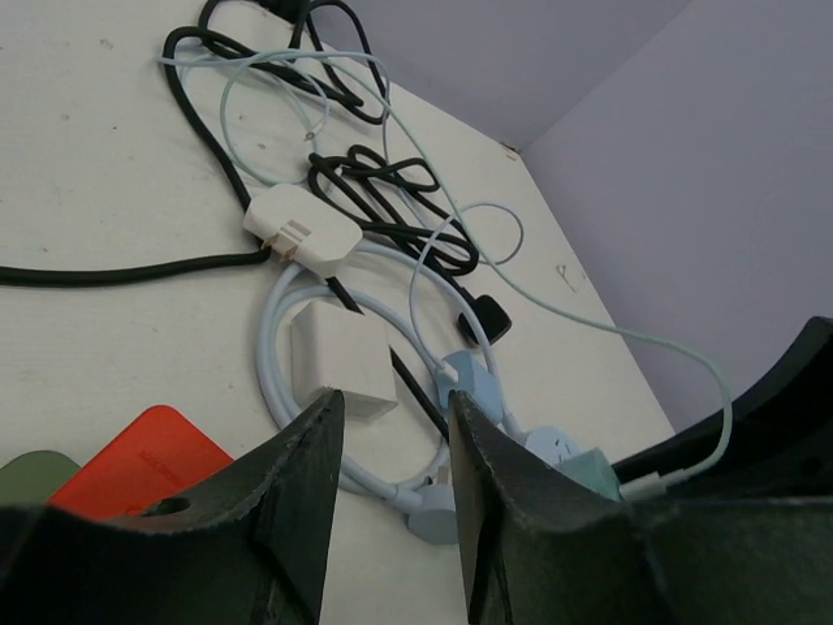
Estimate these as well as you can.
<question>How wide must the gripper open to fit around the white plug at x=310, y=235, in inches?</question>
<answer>2.5</answer>
